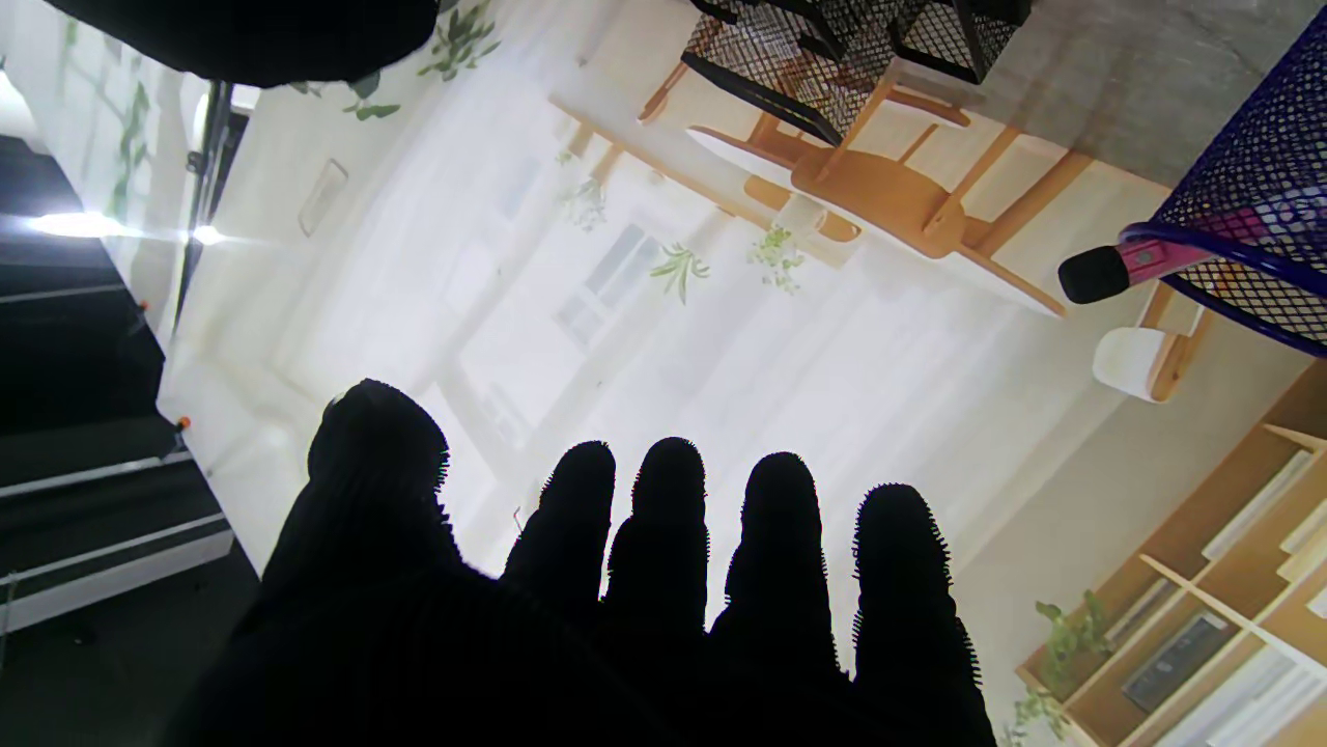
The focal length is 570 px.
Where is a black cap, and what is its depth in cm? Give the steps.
Location: (1094, 273)
Edge pixels: (1085, 251), (1101, 299)
Apparent span = sqrt((1101 - 1085)^2 + (299 - 251)^2) = 51 px
Real span ≈ 1.7 cm
Depth = focal length * real span / apparent span = 570 * 1.7 / 51 = 19.0 cm
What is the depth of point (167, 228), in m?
1.229
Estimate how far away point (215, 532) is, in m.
2.811
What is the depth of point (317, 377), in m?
0.934
